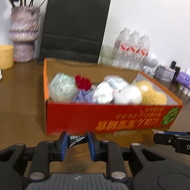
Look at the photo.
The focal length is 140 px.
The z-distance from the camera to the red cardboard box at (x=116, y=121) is 9.8 in.
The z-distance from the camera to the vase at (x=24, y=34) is 18.1 in.
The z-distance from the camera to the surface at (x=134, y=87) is 13.1 in.
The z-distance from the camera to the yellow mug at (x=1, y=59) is 15.7 in.
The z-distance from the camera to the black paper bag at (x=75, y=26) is 20.2 in.
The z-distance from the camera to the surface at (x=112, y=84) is 15.3 in.
